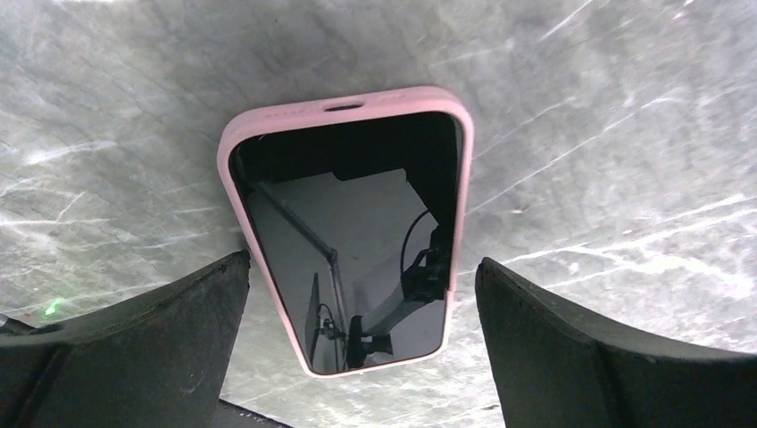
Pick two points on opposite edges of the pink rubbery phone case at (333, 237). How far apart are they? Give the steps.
Real size: about 7.8 cm
Edge pixels: (251, 248), (462, 220)
Size in the image = sqrt((462 - 251)^2 + (248 - 220)^2) = 213 px
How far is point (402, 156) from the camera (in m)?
0.122
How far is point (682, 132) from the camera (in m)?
0.141
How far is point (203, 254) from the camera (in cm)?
14.9
